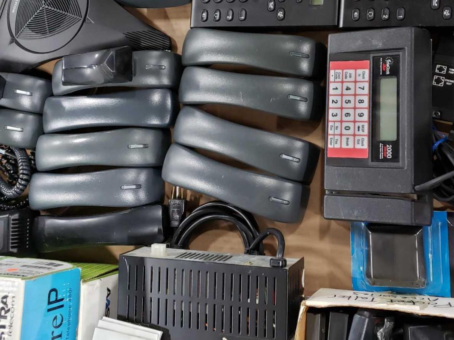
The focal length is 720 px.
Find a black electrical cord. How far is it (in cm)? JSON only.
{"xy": [232, 218], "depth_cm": 89.1}
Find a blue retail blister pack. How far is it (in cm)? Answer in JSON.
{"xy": [444, 256], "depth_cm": 84.5}
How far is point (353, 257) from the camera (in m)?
0.879
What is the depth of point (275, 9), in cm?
87.4
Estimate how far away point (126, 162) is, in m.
0.923
